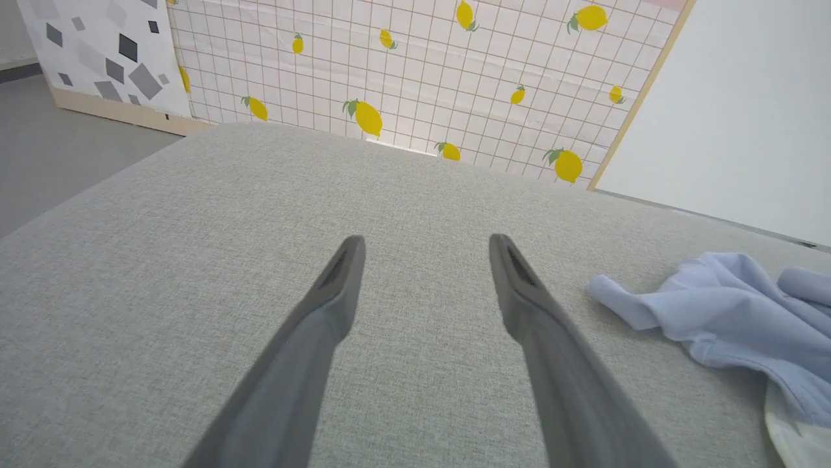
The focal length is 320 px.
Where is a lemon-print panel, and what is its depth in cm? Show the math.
Pixel: (421, 77)
Edge pixels: (189, 94), (644, 94)
Apparent size = 644 − 189 = 455 px
Actual size ≈ 127.7 cm
Distance from the camera = focal length × actual size ÷ apparent size = 320 × 127.7 ÷ 455 = 89.8 cm
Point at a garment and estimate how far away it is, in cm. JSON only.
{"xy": [727, 318], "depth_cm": 20.3}
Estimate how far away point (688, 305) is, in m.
0.21
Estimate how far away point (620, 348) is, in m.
0.21
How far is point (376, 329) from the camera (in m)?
0.19
